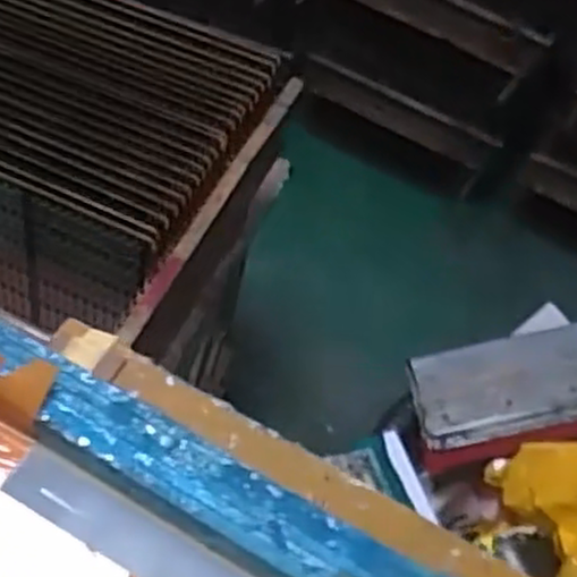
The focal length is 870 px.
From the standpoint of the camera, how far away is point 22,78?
827mm

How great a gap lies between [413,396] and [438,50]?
876mm

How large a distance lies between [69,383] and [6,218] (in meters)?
0.322

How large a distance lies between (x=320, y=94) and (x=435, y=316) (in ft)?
1.669

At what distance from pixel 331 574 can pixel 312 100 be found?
146.5 centimetres

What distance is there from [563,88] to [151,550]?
4.201 ft

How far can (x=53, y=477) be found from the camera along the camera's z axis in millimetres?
502

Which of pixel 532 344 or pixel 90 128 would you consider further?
pixel 532 344

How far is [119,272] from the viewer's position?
2.512 ft

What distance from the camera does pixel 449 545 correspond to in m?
0.532

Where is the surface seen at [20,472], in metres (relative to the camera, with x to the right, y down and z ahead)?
(-0.159, 0.110, 0.501)

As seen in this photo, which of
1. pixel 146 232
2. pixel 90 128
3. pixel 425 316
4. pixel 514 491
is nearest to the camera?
pixel 146 232

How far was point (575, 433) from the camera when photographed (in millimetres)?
942

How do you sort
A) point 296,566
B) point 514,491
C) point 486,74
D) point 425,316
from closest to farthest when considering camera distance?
point 296,566
point 514,491
point 486,74
point 425,316

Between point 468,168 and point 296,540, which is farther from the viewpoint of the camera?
point 468,168

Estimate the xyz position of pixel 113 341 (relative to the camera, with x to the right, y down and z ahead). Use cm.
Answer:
(-11.7, 3.6, 56.8)

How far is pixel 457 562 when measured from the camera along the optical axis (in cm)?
52.6

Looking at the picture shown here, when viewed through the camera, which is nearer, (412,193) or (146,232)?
(146,232)

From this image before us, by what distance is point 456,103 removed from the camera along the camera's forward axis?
1664 mm

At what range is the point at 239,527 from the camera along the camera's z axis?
0.480 meters

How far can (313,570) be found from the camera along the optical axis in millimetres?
475

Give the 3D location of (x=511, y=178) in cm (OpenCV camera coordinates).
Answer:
(41.8, -21.1, 173.5)
